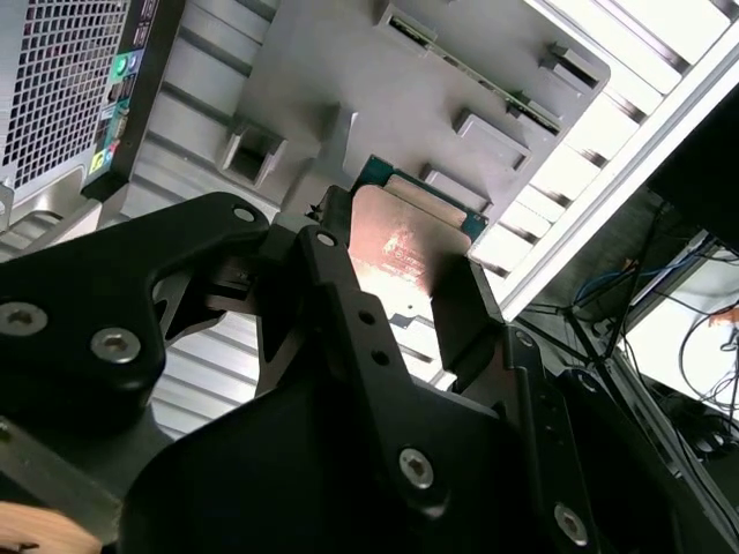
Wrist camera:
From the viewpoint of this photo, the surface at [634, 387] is 44 inches away.
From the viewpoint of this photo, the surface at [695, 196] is 42 inches away.
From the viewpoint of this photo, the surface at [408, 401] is 3 inches away.
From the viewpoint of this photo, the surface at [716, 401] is 60 inches away.
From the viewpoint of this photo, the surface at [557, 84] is 12 inches away.
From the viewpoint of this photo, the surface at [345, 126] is 11 inches away.
